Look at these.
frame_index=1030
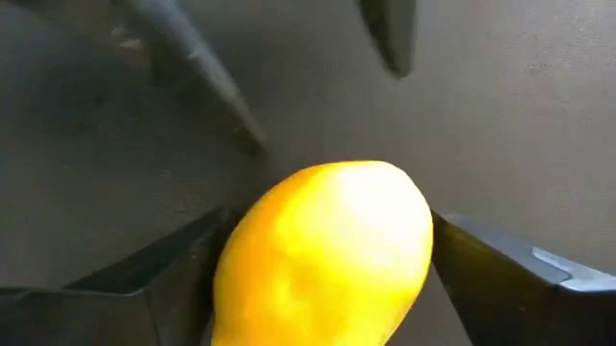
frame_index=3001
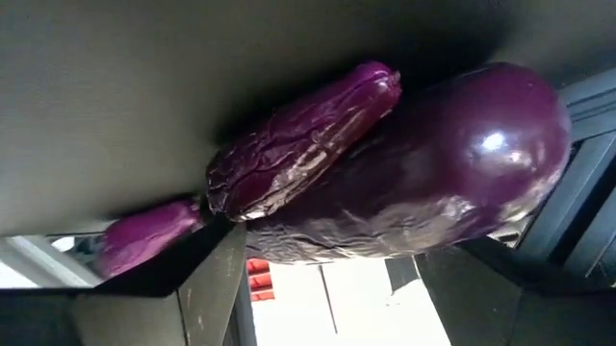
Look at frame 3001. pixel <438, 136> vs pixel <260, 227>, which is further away Pixel <260, 227>
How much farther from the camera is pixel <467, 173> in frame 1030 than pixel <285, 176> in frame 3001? 1.9 inches
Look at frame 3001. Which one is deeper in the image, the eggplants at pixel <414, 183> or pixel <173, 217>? Pixel <173, 217>
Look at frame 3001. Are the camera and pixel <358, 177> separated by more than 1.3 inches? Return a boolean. True
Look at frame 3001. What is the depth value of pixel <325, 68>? About 2.6 inches
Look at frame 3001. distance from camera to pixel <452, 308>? About 3.2 inches
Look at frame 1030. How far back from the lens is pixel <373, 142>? About 4.6 inches
